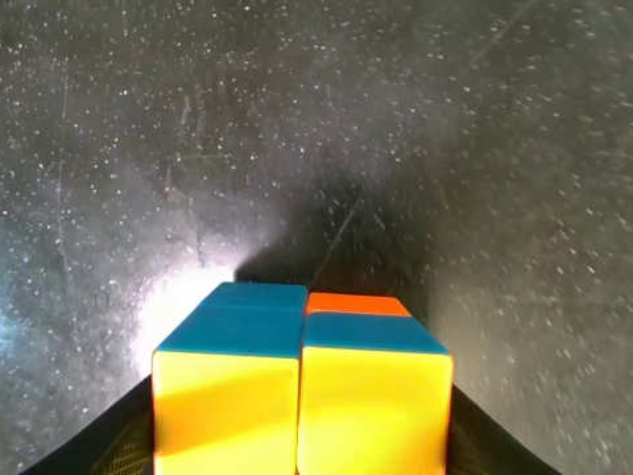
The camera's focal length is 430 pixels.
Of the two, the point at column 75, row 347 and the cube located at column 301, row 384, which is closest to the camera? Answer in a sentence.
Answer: Pretty sure it's the cube located at column 301, row 384.
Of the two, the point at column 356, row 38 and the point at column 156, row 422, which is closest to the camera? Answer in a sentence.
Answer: Pretty sure it's the point at column 156, row 422.
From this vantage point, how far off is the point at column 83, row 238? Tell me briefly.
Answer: Maybe 0.129 m.
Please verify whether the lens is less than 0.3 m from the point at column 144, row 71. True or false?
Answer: True.
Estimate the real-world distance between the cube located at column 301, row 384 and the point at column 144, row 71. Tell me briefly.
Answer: Around 0.102 m.
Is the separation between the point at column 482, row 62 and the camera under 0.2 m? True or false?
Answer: True.
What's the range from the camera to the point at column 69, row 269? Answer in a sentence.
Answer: The depth is 0.130 m.
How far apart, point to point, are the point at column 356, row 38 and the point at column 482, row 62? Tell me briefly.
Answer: Just about 0.035 m.
